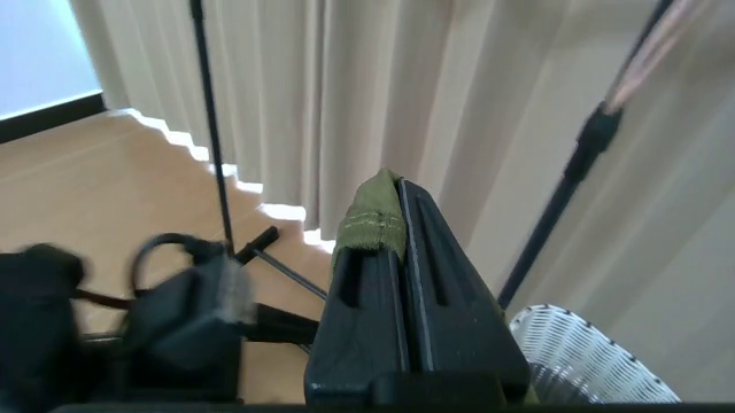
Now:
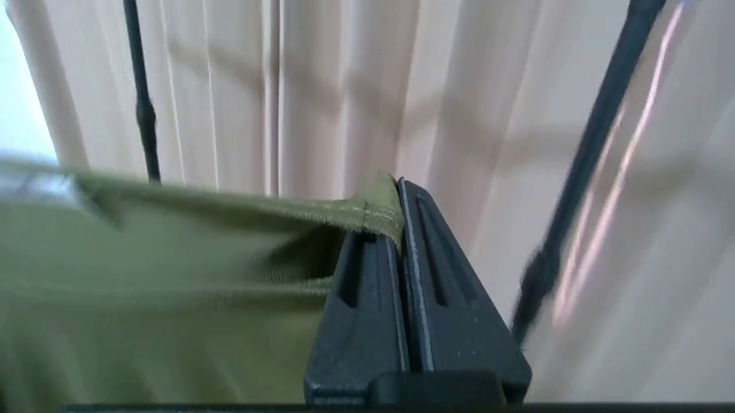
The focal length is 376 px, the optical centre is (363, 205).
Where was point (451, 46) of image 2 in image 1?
out of view
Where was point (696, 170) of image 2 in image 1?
out of view
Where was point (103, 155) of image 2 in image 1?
[145, 38]
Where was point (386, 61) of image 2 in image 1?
out of view
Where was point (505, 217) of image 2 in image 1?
[558, 100]
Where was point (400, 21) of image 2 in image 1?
out of view
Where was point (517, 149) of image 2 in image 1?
[583, 23]
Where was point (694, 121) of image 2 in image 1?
out of view
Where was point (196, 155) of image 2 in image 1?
[241, 36]
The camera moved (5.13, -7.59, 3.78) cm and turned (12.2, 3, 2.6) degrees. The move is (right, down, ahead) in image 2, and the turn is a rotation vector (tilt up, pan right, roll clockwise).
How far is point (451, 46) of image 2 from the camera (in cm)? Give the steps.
Same point in image 1: out of view, so can't triangulate
Depth by eye ≈ 59.9 cm
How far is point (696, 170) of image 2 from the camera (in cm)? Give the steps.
Same point in image 1: out of view, so can't triangulate
Depth by eye ≈ 53.1 cm
